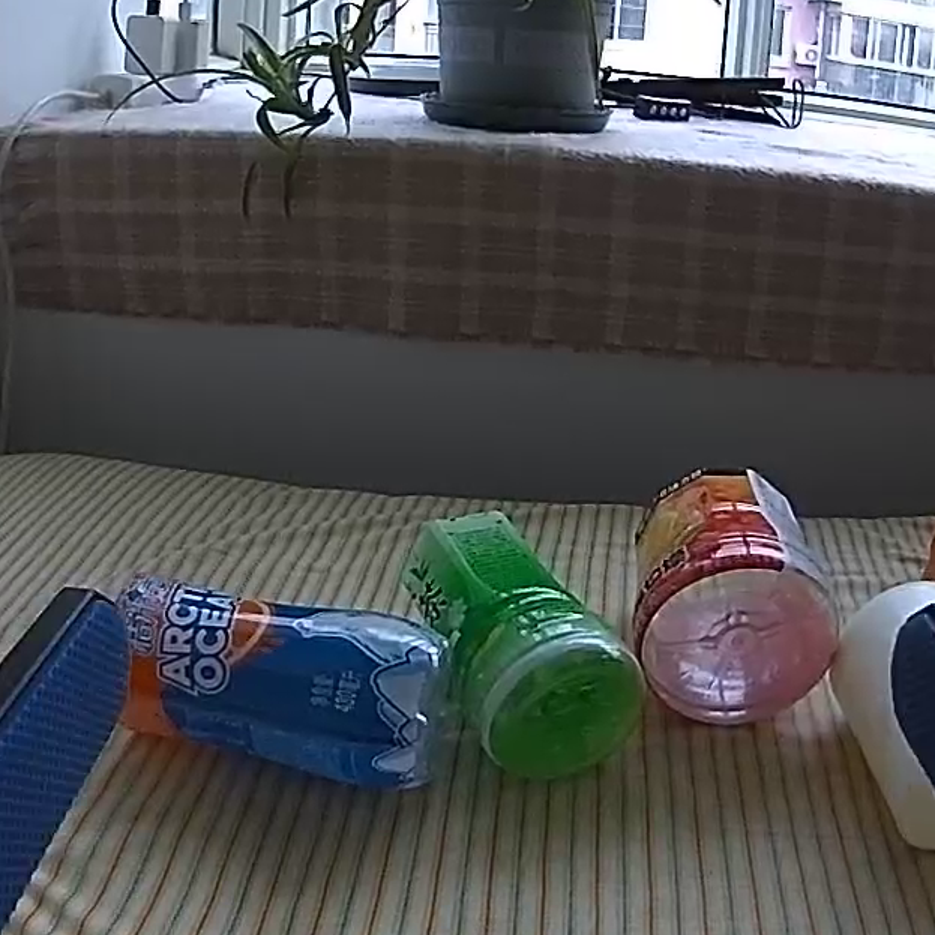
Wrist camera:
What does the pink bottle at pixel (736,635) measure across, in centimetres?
approximately 7.6 centimetres

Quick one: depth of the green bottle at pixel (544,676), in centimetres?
approximately 30.7 centimetres

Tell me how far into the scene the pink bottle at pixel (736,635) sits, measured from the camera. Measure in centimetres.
approximately 34.5 centimetres

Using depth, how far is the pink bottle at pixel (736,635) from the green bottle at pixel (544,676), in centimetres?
approximately 8.7 centimetres

